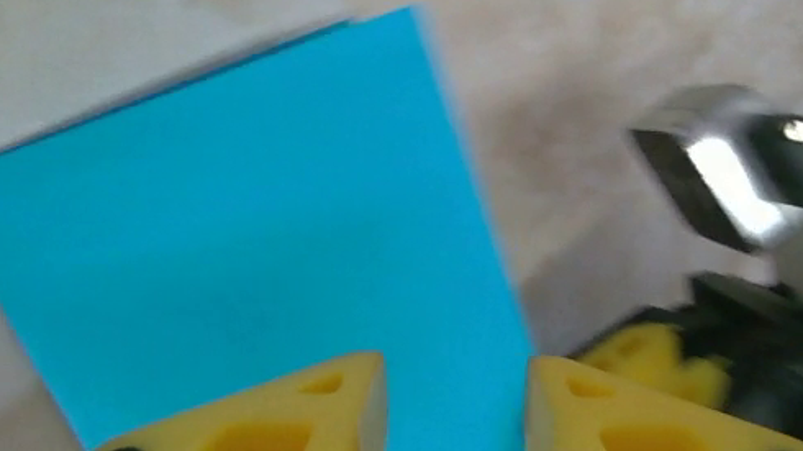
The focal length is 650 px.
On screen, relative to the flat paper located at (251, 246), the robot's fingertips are lower.
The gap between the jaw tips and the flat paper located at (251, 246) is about 6.5 cm.
